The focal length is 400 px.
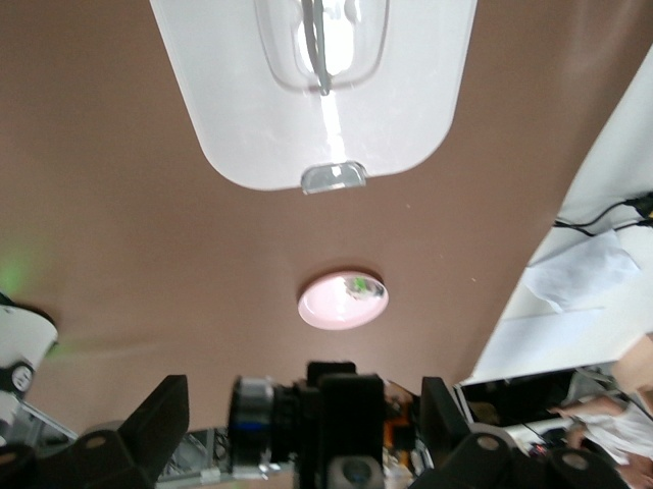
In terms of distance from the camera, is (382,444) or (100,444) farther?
(382,444)

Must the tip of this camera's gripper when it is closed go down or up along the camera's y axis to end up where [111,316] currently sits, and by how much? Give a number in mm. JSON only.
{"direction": "down", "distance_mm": 68}

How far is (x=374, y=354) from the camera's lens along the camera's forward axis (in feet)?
3.39

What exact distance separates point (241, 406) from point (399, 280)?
0.68 m

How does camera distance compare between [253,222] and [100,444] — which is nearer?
[100,444]

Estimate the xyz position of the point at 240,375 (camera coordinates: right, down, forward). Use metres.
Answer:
(-0.231, 0.327, 1.017)

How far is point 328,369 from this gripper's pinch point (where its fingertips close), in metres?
0.03

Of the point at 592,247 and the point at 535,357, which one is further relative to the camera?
the point at 535,357

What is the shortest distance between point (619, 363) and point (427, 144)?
1.41 meters

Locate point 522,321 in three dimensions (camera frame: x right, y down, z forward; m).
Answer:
(0.508, 0.191, 1.035)

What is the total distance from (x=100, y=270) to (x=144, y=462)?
2.103 ft

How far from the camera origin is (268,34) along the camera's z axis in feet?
0.96

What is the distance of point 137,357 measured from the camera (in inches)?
34.60

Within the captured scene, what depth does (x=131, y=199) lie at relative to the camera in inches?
22.25

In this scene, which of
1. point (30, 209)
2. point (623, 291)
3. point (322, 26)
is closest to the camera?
point (322, 26)

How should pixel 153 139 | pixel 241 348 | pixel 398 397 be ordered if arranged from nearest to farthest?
pixel 398 397 < pixel 153 139 < pixel 241 348

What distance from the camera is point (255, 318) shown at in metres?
0.83

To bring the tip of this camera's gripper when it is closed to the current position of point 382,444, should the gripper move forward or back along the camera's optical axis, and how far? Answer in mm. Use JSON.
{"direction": "back", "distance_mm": 25}

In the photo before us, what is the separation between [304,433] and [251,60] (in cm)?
27.3

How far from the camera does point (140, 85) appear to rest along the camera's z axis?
451 mm

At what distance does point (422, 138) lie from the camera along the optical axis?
0.38m

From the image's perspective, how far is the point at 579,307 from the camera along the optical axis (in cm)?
102.1

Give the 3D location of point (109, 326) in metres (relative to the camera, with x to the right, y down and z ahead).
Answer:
(-0.438, 0.155, 0.781)

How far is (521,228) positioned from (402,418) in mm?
675

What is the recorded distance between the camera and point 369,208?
0.65 meters

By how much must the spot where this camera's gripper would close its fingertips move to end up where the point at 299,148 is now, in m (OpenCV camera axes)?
(-0.018, -0.156, 0.205)

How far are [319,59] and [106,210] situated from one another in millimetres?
424
